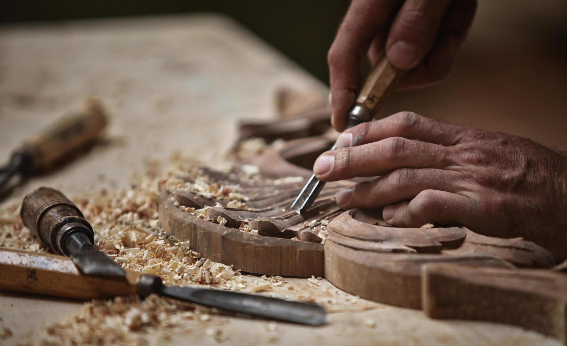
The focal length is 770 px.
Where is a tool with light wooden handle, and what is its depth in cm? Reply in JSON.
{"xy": [358, 116], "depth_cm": 54.3}
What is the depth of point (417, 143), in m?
0.494
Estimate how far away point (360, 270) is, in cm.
45.2
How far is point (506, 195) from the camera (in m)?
0.487
